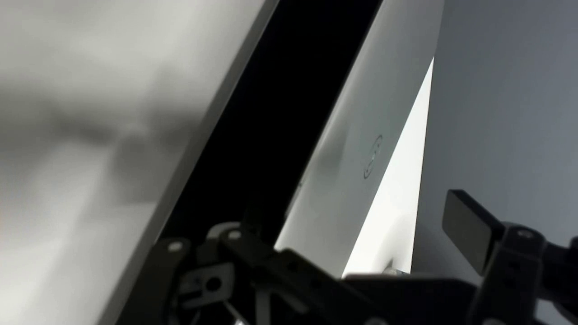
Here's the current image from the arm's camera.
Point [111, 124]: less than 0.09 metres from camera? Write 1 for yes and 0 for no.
0
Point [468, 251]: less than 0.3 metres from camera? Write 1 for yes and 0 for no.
1
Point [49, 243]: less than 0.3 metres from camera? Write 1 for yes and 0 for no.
1
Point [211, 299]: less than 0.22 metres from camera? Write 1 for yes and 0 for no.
1
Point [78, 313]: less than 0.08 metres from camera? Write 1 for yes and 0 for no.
0
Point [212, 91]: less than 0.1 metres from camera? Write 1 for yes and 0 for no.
0
